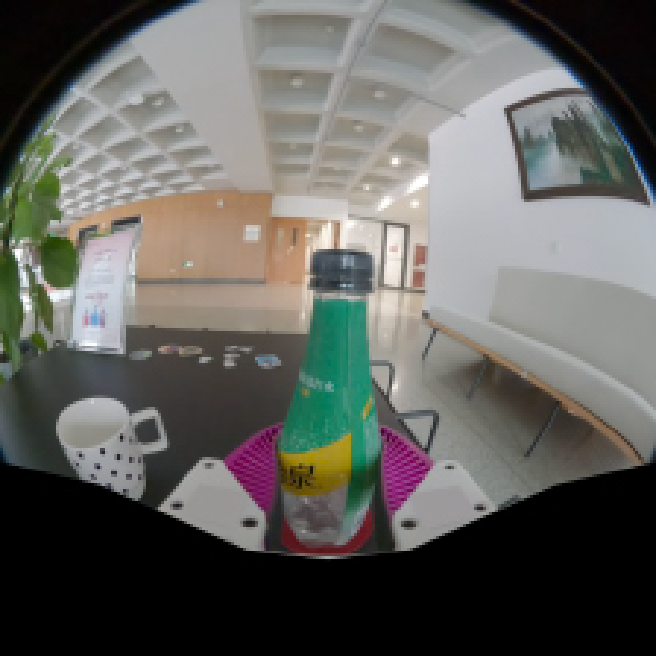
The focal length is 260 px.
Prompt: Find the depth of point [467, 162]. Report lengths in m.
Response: 2.241 m, roughly.

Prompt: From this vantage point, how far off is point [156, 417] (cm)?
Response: It's about 19.6 cm away.

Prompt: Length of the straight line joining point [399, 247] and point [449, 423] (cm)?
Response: It's about 627.0 cm.

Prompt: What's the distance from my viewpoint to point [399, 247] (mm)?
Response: Roughly 6513 mm from the viewpoint.

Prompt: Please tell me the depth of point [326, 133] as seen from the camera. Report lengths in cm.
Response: Somewhere near 343.0 cm.

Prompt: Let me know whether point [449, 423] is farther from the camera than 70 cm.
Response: yes

